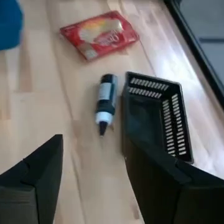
Operator: Judge whether the black basket at x=154, y=115 lies more than 210 mm away from the camera. Reply YES or NO.
Robot: YES.
Operator: What's the range from the camera to point x=82, y=23?
Robot: 444 mm.
Operator: Give the depth of point x=205, y=166 relative to the camera.
Robot: 415 mm.
Operator: From the camera's point of view, is point x=159, y=164 more than 48 mm away? Reply YES or NO.
Robot: YES.
Operator: How far does the camera sit from point x=66, y=15?
Robot: 460 mm.
